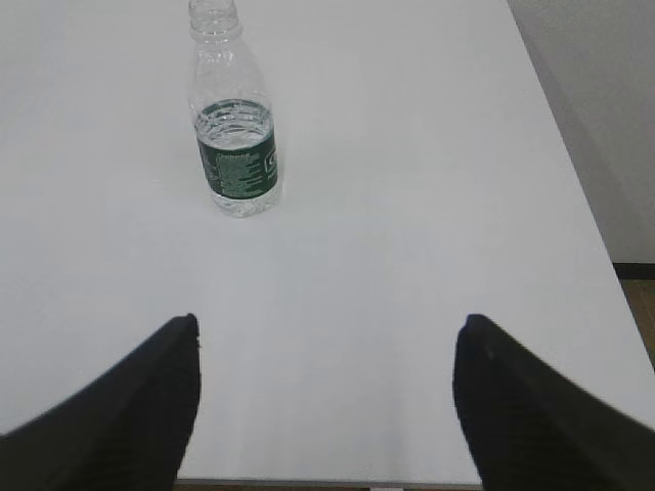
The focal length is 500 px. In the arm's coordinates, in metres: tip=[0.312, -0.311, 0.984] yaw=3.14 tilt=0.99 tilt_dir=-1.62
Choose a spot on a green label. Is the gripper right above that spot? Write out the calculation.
Green label: at (244, 173)
Going straight down, the gripper lands at: (295, 464)
Error right in the picture ~ -0.042 m
Error up in the picture ~ 0.195 m
Picture right, in the arm's axes = (cos(yaw), sin(yaw)) = (cos(3.14), sin(3.14)) = (-1.000, 0.002)
Picture up, in the arm's axes = (-sin(yaw), cos(yaw)) = (-0.002, -1.000)
Move = error right * picture right + error up * picture up = -0.042 * (-1.000, 0.002) + 0.195 * (-0.002, -1.000) = (0.042, -0.195) m
New position = tip + move = (0.312, -0.311) + (0.042, -0.195) = (0.354, -0.506) m
Distance to move = sqrt(0.042**2 + (-0.195)**2) = 0.199 m
Lined up (within 0.02 m)? 0.199 >= 0.02, so no
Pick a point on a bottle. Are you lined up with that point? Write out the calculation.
Bottle: at (228, 99)
Going straight down, the gripper lands at: (295, 464)
Error right in the picture ~ -0.051 m
Error up in the picture ~ 0.218 m
Picture right, in the arm's axes = (cos(yaw), sin(yaw)) = (cos(3.14), sin(3.14)) = (-1.000, 0.002)
Picture up, in the arm's axes = (-sin(yaw), cos(yaw)) = (-0.002, -1.000)
Move = error right * picture right + error up * picture up = -0.051 * (-1.000, 0.002) + 0.218 * (-0.002, -1.000) = (0.051, -0.218) m
New position = tip + move = (0.312, -0.311) + (0.051, -0.218) = (0.363, -0.529) m
Distance to move = sqrt(0.051**2 + (-0.218)**2) = 0.224 m
Lined up (within 0.02 m)? 0.224 >= 0.02, so no
